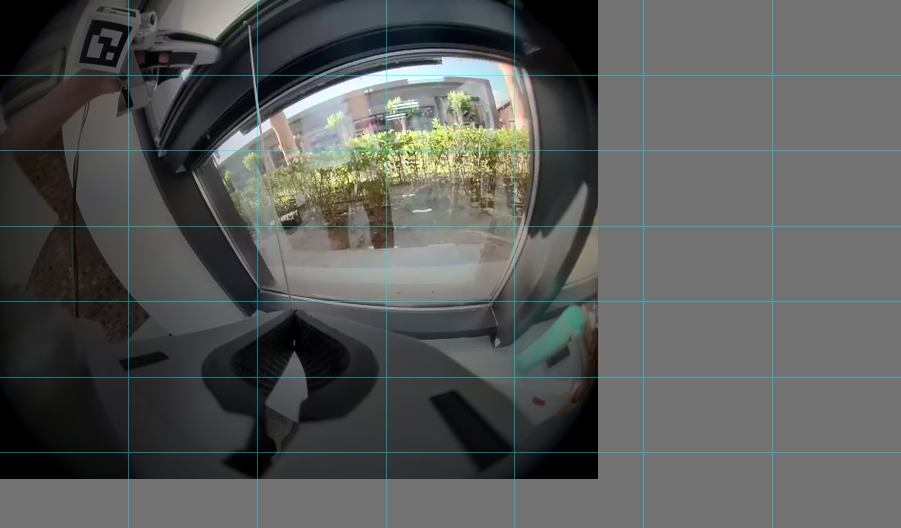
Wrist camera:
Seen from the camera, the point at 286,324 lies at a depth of 91 millimeters.
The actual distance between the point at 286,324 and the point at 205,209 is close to 498 millimeters.
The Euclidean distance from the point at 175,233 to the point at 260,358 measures 502 millimeters.
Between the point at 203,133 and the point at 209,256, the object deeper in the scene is the point at 209,256.
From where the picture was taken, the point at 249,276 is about 592 millimeters away.
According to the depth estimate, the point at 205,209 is 442 millimeters from the camera.
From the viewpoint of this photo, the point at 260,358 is 64 millimeters away.
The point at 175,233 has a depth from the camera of 383 millimeters.
